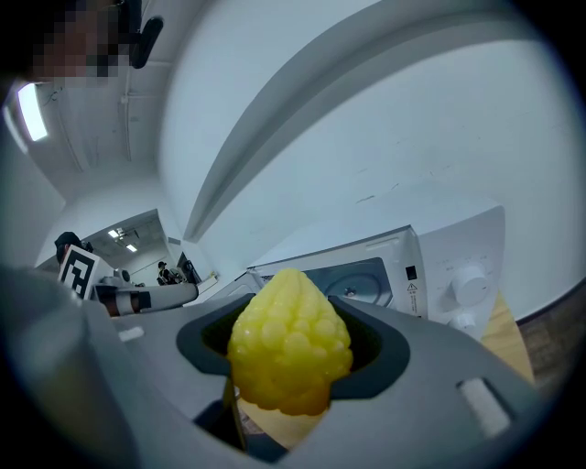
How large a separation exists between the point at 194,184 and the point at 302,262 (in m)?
1.04

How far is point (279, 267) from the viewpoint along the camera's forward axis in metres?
0.28

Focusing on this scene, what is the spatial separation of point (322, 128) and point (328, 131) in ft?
0.09

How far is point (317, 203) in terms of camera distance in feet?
1.90

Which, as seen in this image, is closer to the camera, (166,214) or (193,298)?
(193,298)

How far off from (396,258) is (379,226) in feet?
0.15

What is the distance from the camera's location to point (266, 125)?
558 millimetres

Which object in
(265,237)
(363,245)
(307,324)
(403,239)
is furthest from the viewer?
(265,237)

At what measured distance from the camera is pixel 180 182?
3.470 ft

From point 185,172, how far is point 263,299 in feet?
4.27

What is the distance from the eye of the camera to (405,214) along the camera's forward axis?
15.0 cm

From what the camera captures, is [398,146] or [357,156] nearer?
[398,146]

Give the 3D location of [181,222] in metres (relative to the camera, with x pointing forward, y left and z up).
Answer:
(1.481, 1.411, 0.128)

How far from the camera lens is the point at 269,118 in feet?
1.71

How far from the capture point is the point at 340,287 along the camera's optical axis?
1.352 feet

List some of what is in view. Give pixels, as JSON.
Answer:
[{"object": "knob", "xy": [472, 287]}]

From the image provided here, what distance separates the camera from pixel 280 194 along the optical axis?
0.67 metres

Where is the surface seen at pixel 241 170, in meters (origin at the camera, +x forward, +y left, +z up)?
(0.776, 0.315, 0.375)
